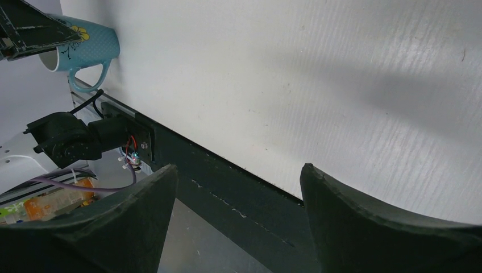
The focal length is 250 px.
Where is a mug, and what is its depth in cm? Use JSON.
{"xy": [89, 52], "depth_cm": 39.4}
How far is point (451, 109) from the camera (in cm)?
16.8
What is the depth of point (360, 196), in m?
0.094
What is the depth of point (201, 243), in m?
0.456
